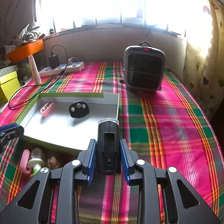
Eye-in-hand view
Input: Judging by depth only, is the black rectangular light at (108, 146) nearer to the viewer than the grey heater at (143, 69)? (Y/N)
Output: Y
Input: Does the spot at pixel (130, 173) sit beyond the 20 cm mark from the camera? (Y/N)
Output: N
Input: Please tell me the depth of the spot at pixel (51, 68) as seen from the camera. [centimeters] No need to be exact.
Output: The camera is 45 cm from the spot at pixel (51, 68).
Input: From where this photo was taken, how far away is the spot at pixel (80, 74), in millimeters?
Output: About 417 mm.
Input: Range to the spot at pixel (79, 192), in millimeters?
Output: 123 mm or so.
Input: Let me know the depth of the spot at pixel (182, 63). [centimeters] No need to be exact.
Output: Looks like 52 cm.
